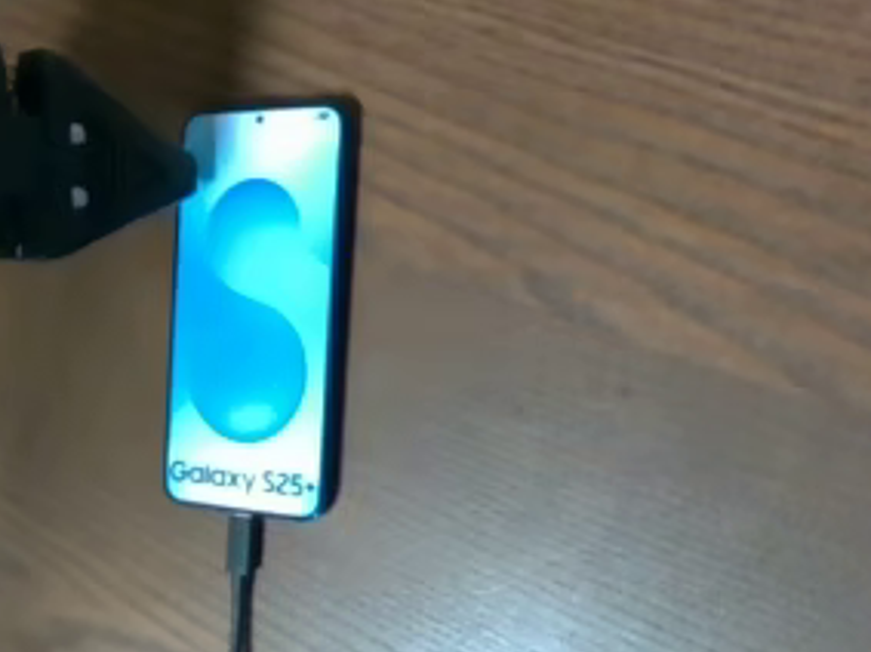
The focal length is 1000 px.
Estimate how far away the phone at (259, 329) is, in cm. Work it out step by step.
Actual span: about 15.5 cm
Opposite edges: (249, 512), (272, 107)
Span in the image = sqrt((272 - 249)^2 + (512 - 107)^2) = 406 px
Distance from the camera = focal length * actual span / span in the image = 1000 * 15.5 / 406 = 38.2 cm
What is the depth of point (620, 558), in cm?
34.3
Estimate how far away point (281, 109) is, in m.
0.376
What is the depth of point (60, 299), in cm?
43.6
